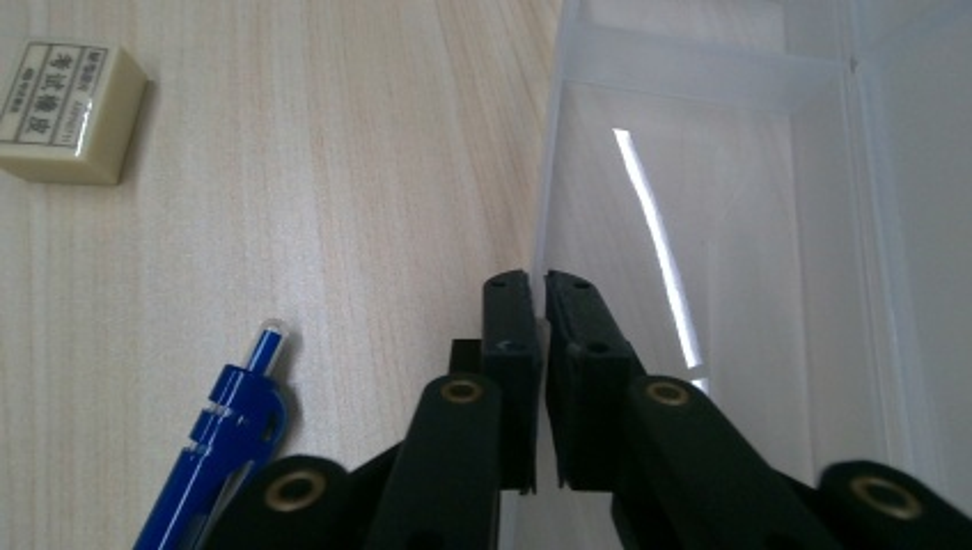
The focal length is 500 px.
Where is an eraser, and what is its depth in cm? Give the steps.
Position in the image: (72, 111)
Endpoints: (64, 182), (77, 45)
Size in the image = sqrt((77 - 64)**2 + (182 - 45)**2) = 138 px
True size ~ 3.3 cm
Distance from the camera = focal length * true size / size in the image = 500 * 3.3 / 138 = 12.0 cm
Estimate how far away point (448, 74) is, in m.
0.136
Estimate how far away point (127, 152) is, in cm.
12.3
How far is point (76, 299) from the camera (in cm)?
11.2
